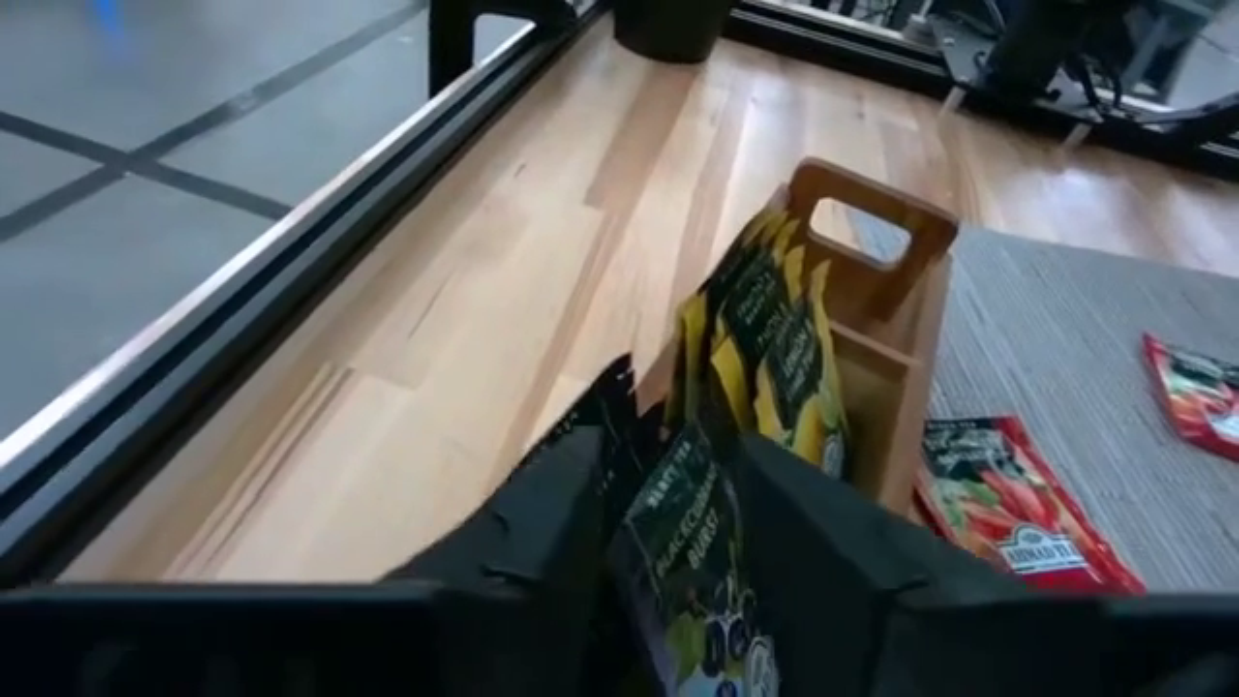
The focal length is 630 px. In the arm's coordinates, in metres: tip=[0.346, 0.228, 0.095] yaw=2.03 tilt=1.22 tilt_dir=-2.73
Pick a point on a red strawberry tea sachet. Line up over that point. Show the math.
Red strawberry tea sachet: at (996, 502)
Spot straight below the gripper: (621, 678)
Gap right in the image ~ 0.139 m
Gap up in the image ~ 0.069 m
Image right, in the arm's axes = (cos(yaw), sin(yaw)) = (cos(2.03), sin(2.03)) = (-0.443, 0.896)
Image up, in the arm's axes = (-sin(yaw), cos(yaw)) = (-0.896, -0.443)
Move = gap right * image right + gap up * image up = 0.139 * (-0.443, 0.896) + 0.069 * (-0.896, -0.443) = (-0.123, 0.094) m
New position = tip + move = (0.346, 0.228) + (-0.123, 0.094) = (0.223, 0.322) m
Distance to move = sqrt((-0.123)**2 + 0.094**2) = 0.155 m
Lined up to begin with (within 0.02 m)? 0.155 >= 0.02, so no
